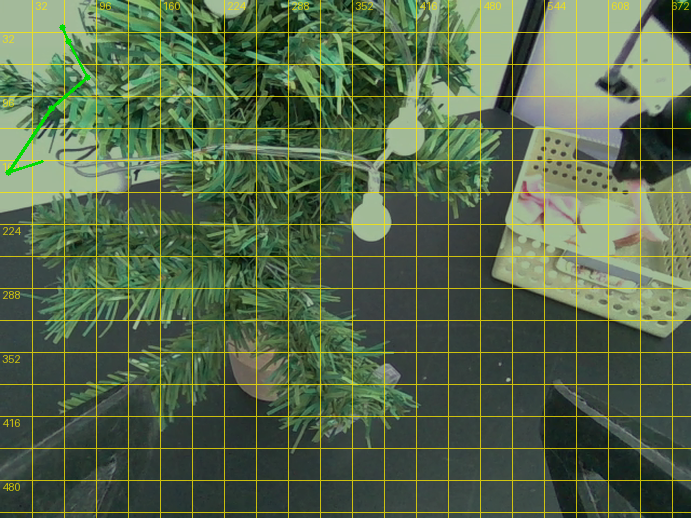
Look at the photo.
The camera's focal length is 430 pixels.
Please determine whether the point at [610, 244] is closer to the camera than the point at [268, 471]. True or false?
false
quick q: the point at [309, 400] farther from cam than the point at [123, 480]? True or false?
true
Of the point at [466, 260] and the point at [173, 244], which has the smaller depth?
point at [173, 244]
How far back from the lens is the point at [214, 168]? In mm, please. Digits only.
129
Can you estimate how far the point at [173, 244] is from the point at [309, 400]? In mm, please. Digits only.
134
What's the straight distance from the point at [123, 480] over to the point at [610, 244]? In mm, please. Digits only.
605
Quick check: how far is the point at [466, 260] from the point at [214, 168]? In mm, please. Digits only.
434
